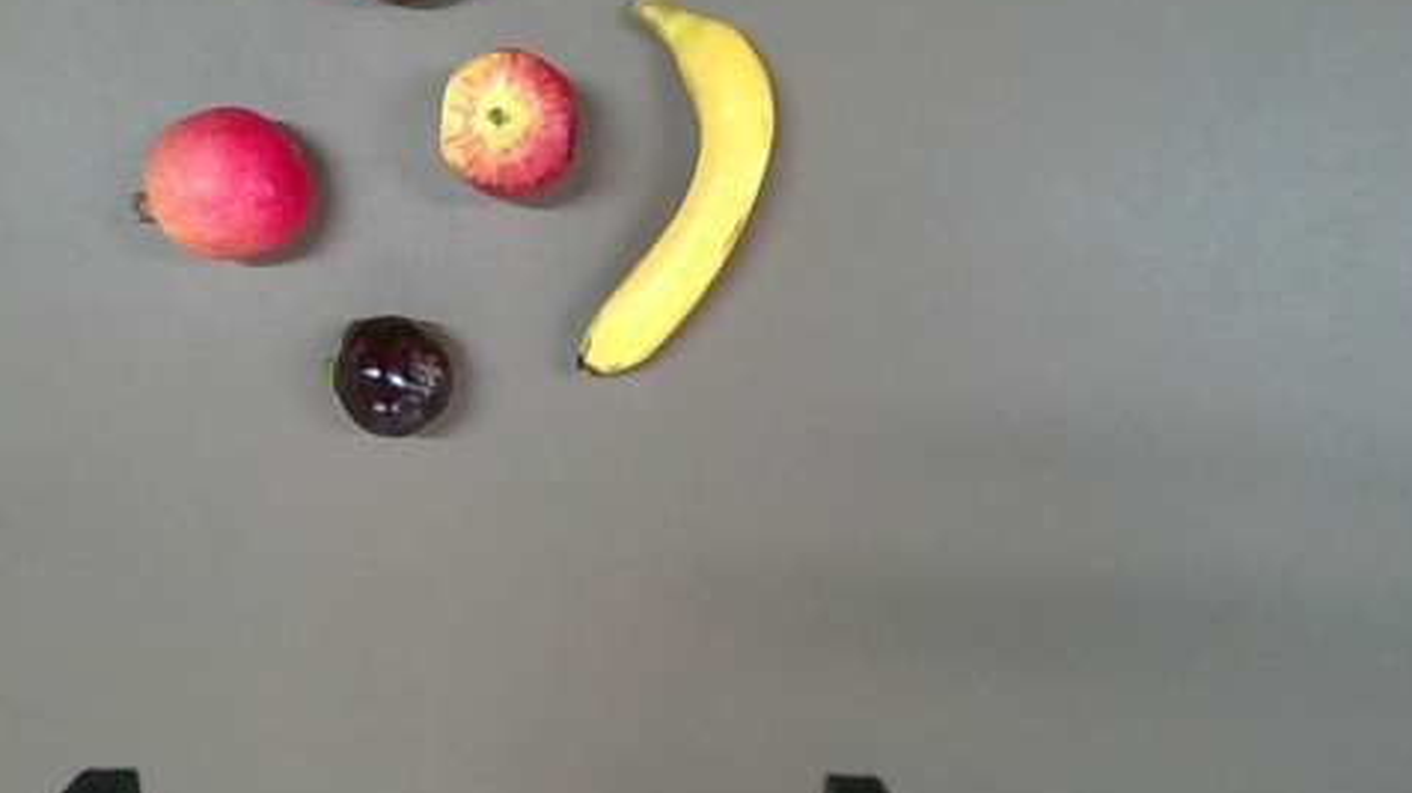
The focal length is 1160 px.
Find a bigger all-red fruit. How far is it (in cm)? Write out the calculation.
Location: (224, 179)
Edges: (151, 146), (300, 220)
Span in pixels = sqrt((300 - 151)**2 + (220 - 146)**2) = 166 px
True span ~ 7.8 cm
Distance from the camera = focal length * true span / span in pixels = 1160 * 7.8 / 166 = 54.5 cm
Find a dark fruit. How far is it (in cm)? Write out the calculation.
Location: (387, 372)
Edges: (347, 330), (435, 418)
Span in pixels = sqrt((435 - 347)**2 + (418 - 330)**2) = 124 px
True span ~ 6.2 cm
Distance from the camera = focal length * true span / span in pixels = 1160 * 6.2 / 124 = 58.0 cm
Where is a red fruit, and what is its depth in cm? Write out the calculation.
Location: (506, 120)
Edges: (508, 49), (508, 197)
Span in pixels = 197 - 49 = 148 px
True span ~ 6.8 cm
Distance from the camera = focal length * true span / span in pixels = 1160 * 6.8 / 148 = 53.3 cm
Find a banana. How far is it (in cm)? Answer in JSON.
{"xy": [717, 66], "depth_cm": 55.7}
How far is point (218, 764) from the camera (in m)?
0.646
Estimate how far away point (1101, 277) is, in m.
0.583
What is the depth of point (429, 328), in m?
0.613
